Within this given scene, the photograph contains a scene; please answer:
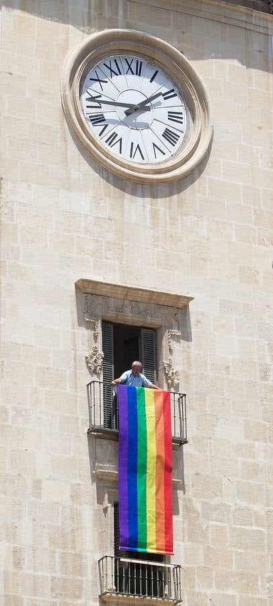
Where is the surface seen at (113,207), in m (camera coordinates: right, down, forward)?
(-0.39, -1.62, 30.45)

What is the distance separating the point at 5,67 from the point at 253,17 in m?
5.47

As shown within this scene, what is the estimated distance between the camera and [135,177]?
3075 cm

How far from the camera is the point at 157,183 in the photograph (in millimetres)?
31000

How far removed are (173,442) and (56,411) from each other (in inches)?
82.1

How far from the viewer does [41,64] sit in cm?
3070

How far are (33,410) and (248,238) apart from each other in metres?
5.58

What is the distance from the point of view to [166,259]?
100 ft

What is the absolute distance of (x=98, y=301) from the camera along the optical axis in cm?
2967

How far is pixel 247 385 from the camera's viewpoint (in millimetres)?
30547

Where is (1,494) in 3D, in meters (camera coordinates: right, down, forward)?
(-2.06, 2.93, 27.62)

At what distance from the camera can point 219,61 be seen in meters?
32.7

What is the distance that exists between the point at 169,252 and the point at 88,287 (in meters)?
1.86

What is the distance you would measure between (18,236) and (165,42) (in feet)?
16.8

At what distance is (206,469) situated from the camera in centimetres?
2956

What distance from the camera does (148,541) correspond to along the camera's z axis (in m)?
28.4

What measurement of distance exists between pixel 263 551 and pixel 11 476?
4586 millimetres

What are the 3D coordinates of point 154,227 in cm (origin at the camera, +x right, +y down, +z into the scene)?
(30, -127, 3069)
